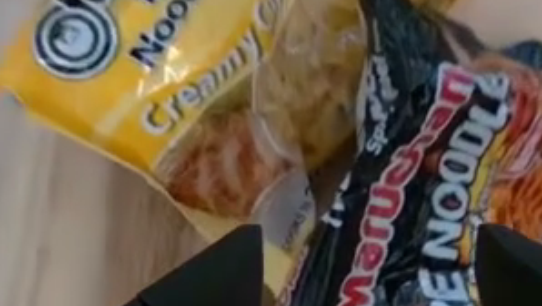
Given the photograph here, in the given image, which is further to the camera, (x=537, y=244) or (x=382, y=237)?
(x=382, y=237)

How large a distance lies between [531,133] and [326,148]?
0.069 m

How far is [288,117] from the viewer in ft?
0.598

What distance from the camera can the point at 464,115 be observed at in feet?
0.595

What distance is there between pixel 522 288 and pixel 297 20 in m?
0.121

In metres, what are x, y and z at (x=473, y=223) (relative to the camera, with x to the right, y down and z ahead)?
(0.067, 0.023, 0.191)

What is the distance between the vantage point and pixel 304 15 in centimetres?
18.5

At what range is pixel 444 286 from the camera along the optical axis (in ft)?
0.632

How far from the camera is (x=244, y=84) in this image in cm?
17.9

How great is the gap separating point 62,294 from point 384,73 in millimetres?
137

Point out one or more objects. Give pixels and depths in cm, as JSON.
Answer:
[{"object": "yellow Creamy Chicken packet", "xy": [182, 17], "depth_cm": 17.8}, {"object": "black Fire Noodle packet", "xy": [435, 197], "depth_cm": 18.5}]

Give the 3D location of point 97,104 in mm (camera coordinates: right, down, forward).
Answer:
(-51, -14, 179)

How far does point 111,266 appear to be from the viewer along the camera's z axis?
0.714ft

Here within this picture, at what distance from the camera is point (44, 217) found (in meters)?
0.212

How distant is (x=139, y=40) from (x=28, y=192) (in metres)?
0.073

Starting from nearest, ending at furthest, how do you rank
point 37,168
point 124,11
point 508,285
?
point 508,285 → point 124,11 → point 37,168

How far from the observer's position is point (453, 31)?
0.627 feet

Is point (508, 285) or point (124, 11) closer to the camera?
point (508, 285)
